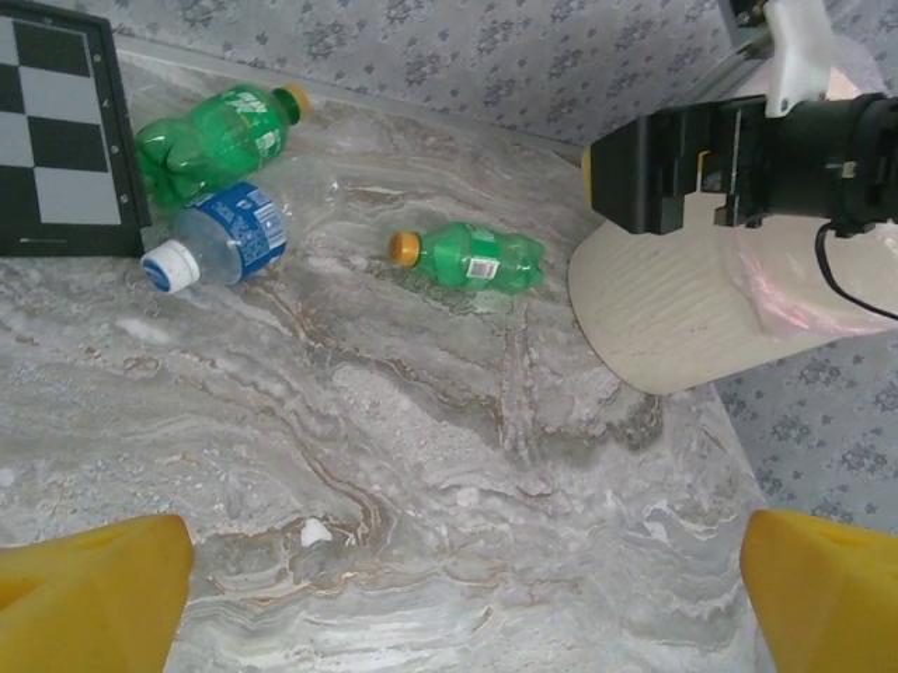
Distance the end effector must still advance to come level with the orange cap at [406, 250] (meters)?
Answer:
0.394 meters
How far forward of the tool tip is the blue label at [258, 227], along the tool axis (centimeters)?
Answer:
30.6 centimeters
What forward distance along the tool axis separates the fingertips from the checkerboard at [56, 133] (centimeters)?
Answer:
30.1 centimeters
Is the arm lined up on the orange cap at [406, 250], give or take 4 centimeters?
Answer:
no
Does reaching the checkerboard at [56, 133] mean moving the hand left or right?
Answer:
left
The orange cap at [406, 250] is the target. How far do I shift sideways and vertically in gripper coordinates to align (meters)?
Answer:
left: 0.049 meters / down: 0.066 meters
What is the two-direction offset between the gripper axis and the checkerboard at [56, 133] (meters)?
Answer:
left: 0.262 meters / up: 0.039 meters
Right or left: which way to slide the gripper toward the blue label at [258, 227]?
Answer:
left
